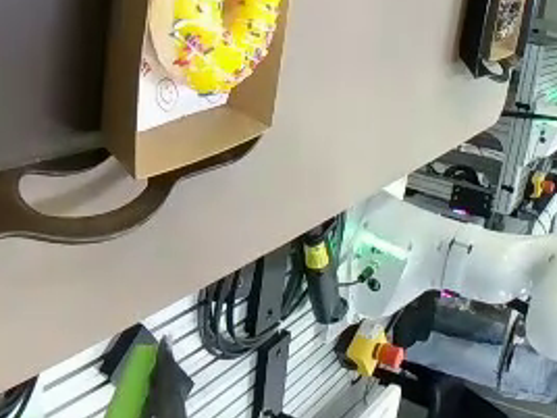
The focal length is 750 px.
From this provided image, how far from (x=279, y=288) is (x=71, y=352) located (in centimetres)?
56.3

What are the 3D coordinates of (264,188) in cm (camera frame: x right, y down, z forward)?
(-1.0, -1.5, 54.6)

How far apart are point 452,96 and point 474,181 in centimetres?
188.2

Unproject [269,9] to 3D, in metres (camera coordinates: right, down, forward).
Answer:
(-0.006, -0.109, 0.405)

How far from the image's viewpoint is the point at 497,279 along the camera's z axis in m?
1.092

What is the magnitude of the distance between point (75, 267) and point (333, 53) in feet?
0.939

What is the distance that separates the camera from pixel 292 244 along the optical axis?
96.3cm

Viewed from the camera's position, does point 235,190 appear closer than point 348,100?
Yes

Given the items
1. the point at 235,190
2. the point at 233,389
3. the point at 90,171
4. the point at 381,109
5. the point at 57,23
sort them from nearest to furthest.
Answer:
the point at 57,23 < the point at 90,171 < the point at 235,190 < the point at 381,109 < the point at 233,389

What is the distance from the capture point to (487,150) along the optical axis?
2.657 m

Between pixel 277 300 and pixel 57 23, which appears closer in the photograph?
pixel 57 23

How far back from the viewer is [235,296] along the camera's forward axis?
85.5cm

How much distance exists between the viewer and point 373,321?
125.2 centimetres

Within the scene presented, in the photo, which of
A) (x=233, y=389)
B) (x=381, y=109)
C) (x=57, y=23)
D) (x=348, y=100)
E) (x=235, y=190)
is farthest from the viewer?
(x=233, y=389)

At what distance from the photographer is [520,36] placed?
3.394ft

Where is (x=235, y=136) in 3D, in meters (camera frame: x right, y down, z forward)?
(-0.025, -0.041, 0.431)

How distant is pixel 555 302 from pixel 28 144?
2.802 feet

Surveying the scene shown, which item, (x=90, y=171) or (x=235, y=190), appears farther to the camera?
(x=235, y=190)

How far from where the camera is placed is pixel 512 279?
1084 millimetres

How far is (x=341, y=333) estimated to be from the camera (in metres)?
1.232

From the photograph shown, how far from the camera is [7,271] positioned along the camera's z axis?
1.130ft

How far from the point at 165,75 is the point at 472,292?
827mm

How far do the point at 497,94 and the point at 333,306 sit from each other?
405mm
